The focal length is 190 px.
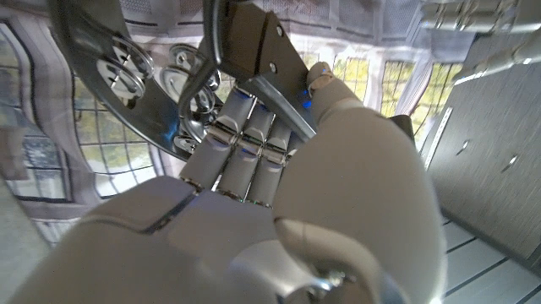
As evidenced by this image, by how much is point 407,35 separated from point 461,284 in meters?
1.67

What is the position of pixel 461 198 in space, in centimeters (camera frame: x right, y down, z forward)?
(175.2, 34.1, 174.7)

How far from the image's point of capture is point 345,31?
0.60m

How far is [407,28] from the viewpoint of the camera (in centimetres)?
72.7

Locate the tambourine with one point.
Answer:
(127, 96)

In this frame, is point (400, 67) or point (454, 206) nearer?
point (400, 67)

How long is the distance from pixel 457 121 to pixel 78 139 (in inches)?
97.66

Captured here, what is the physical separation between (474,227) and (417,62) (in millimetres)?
1797

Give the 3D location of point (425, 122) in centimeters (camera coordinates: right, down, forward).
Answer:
(72.5, -15.8, 89.6)

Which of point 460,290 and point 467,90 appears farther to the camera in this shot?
point 467,90

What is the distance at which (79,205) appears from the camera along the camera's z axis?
1.728 ft

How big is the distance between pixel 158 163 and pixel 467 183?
7.822 feet

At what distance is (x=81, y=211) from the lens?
536 millimetres

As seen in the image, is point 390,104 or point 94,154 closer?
point 94,154

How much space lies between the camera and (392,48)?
733 millimetres

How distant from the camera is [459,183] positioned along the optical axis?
5.732 feet

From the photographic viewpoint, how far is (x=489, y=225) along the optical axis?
161.1 cm

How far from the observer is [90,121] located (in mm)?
452
